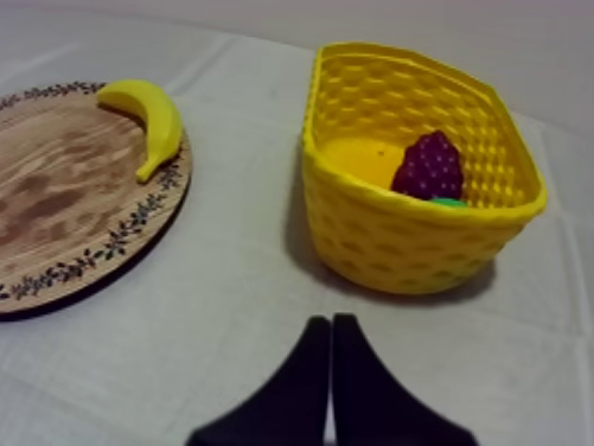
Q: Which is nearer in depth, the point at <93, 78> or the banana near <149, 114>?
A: banana near <149, 114>
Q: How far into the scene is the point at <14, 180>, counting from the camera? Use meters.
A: 0.36
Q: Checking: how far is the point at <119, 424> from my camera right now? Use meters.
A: 0.24
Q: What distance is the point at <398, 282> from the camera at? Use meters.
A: 0.32
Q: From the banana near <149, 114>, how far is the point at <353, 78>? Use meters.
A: 0.19
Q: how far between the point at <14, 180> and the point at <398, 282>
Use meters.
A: 0.34
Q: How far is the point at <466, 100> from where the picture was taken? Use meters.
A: 0.41
